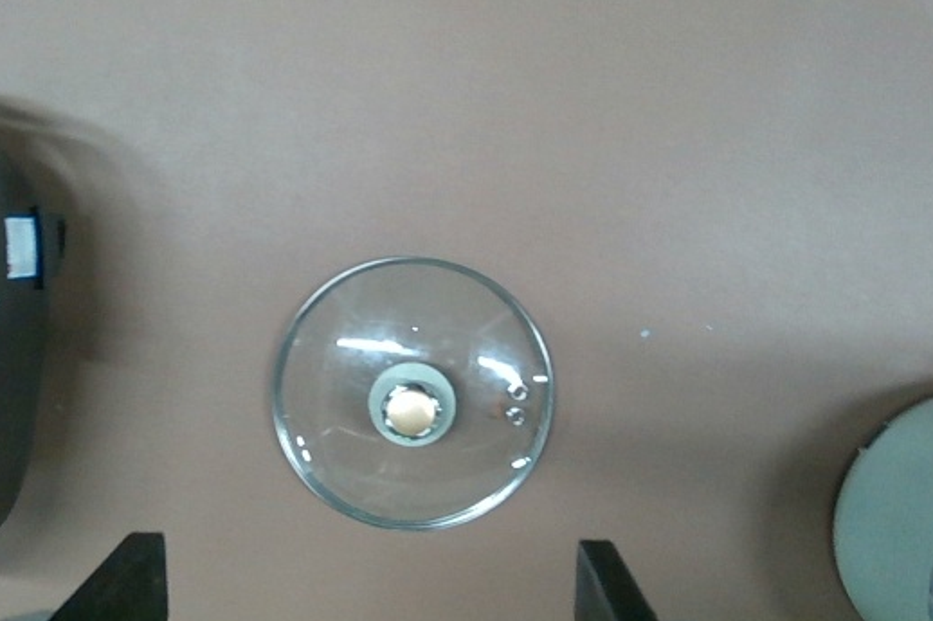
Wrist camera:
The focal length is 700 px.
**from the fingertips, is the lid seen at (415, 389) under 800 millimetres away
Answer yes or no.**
yes

